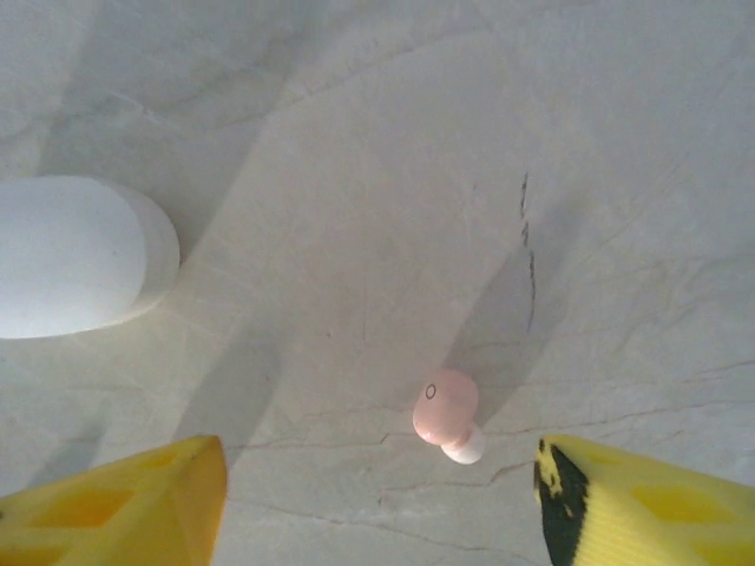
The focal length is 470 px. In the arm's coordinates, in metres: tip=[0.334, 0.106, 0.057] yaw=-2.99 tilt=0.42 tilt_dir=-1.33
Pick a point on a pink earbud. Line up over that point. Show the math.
Pink earbud: pixel (445, 419)
Going straight down, the gripper lands at: (384, 395)
Offset right in the image ≈ 0.017 m
Offset up in the image ≈ -0.003 m
Image right, in the arm's axes = (cos(yaw), sin(yaw)) = (cos(-2.99), sin(-2.99)) = (-0.989, -0.151)
Image up, in the arm's axes = (-sin(yaw), cos(yaw)) = (0.151, -0.989)
Move = offset right × image right + offset up × image up = 0.017 × (-0.989, -0.151) + (-0.003) × (0.151, -0.989) = (-0.017, 0.000) m
Target = tip + move = (0.334, 0.106) + (-0.017, 0.000) = (0.317, 0.106) m
Distance to move = √((-0.017)² + 0.000²) = 0.017 m
Lined up before the move (within 0.02 m)? 0.017 < 0.02, so yes
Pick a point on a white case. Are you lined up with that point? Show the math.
White case: pixel (71, 254)
Going straight down, the gripper lands at: (384, 395)
Offset right in the image ≈ -0.078 m
Offset up in the image ≈ 0.042 m
Image right, in the arm's axes = (cos(yaw), sin(yaw)) = (cos(-2.99), sin(-2.99)) = (-0.989, -0.151)
Image up, in the arm's axes = (-sin(yaw), cos(yaw)) = (0.151, -0.989)
Move = offset right × image right + offset up × image up = -0.078 × (-0.989, -0.151) + 0.042 × (0.151, -0.989) = (0.083, -0.030) m
Target = tip + move = (0.334, 0.106) + (0.083, -0.030) = (0.417, 0.076) m
Distance to move = √(0.083² + (-0.030)²) = 0.088 m
Lined up (within 0.02 m)? 0.088 ≥ 0.02, so no
